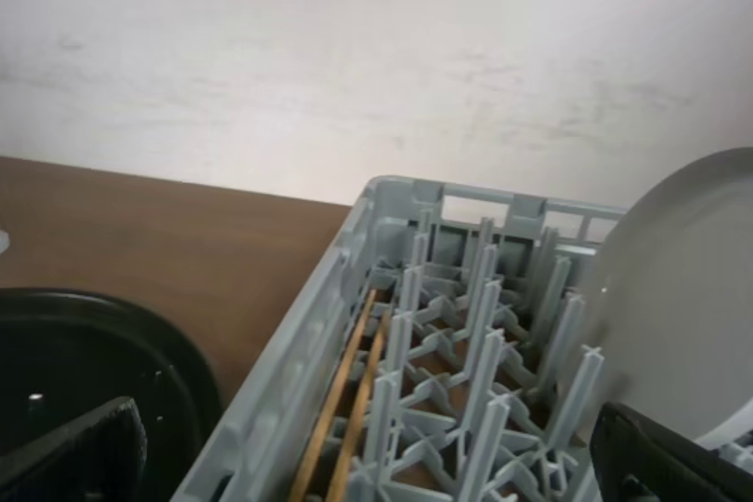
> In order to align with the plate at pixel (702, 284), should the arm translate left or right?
right
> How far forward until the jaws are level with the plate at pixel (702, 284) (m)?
0.164 m
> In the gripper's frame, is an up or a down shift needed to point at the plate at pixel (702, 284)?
down
